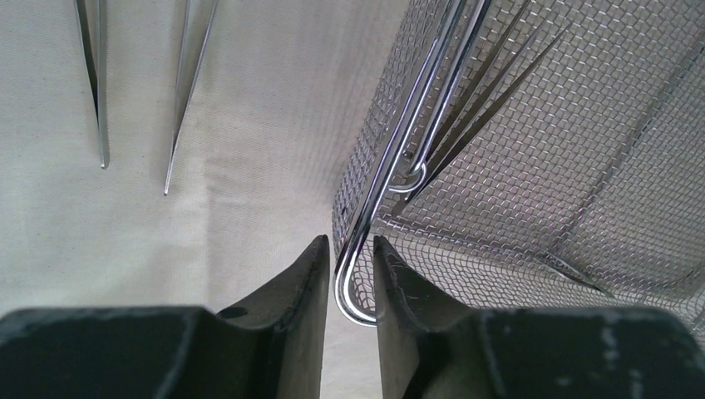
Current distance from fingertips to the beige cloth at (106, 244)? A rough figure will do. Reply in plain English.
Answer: Measured from the fingertips, the beige cloth is 14cm away.
